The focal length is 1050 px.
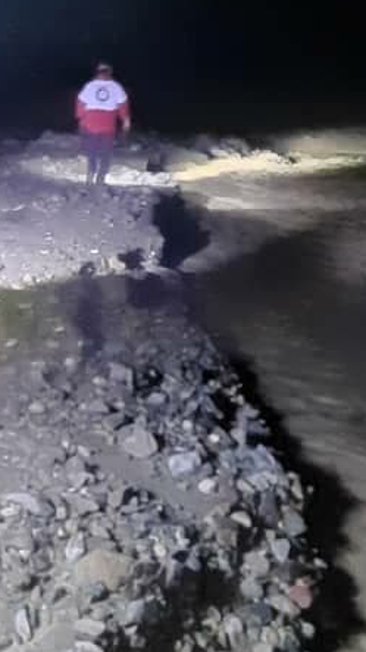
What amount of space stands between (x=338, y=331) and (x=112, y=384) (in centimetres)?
312

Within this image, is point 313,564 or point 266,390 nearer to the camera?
point 313,564

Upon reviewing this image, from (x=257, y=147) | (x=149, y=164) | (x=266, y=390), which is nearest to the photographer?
(x=266, y=390)

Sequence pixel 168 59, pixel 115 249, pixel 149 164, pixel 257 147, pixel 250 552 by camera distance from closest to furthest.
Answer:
pixel 250 552 < pixel 115 249 < pixel 149 164 < pixel 257 147 < pixel 168 59

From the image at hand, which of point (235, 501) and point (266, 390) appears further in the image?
point (266, 390)

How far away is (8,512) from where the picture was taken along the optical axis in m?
4.05

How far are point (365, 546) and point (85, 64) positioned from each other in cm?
2807

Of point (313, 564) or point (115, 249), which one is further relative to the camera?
point (115, 249)

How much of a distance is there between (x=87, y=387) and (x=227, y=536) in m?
1.38

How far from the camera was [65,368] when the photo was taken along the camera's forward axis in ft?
18.3

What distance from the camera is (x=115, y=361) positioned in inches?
227

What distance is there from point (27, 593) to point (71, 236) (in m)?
5.75

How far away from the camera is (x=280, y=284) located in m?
9.48

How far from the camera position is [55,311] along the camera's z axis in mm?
6787

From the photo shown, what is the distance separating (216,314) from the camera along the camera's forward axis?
841 cm

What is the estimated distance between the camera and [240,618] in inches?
157

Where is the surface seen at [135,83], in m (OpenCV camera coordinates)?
(-1.36, -7.05, 29.97)

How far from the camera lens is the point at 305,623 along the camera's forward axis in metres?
4.20

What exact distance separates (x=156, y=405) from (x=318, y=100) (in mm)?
21677

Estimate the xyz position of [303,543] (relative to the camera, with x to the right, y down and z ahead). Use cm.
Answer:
(52, 94, 462)

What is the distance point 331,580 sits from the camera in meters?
4.78

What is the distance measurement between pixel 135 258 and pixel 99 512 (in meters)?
4.93

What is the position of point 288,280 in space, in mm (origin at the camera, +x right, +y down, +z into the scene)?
(970, -426, 9648)
